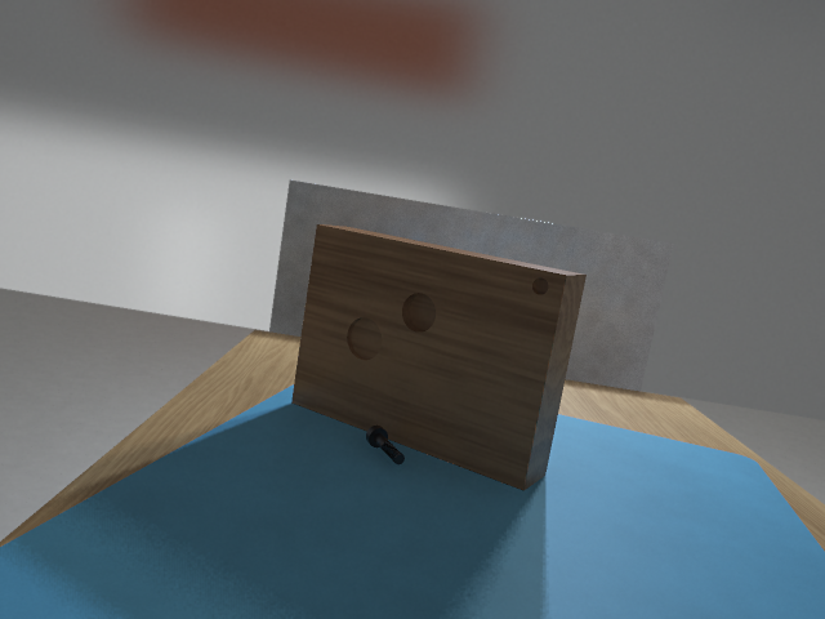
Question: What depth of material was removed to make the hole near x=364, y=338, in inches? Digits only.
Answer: 0.2

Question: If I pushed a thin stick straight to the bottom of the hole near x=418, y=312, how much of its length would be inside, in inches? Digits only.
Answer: 0.4

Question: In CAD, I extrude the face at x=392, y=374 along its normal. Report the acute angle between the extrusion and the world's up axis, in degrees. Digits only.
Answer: 90

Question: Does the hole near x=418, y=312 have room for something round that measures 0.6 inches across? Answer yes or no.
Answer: Yes

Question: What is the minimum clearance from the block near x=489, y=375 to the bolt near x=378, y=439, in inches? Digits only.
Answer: 0.5

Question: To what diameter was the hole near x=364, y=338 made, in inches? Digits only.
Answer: 1.3

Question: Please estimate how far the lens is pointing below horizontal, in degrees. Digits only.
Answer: 9

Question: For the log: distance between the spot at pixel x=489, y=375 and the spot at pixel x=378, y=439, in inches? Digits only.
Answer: 3.7

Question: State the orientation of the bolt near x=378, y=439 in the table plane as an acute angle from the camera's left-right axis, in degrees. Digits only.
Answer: 65

